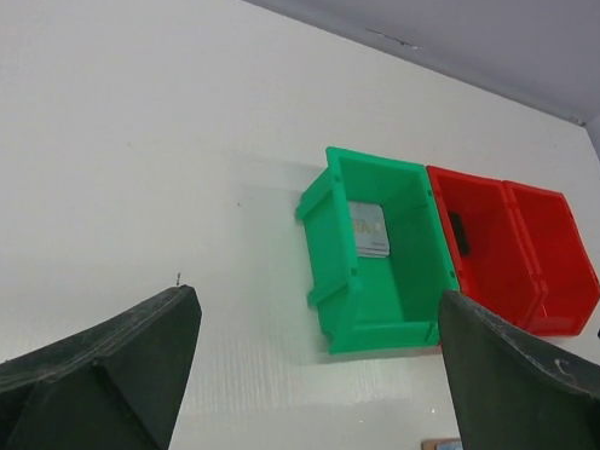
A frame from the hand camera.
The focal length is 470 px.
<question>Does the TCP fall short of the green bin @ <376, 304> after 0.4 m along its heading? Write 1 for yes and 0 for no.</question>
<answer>0</answer>
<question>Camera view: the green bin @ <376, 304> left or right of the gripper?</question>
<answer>right</answer>
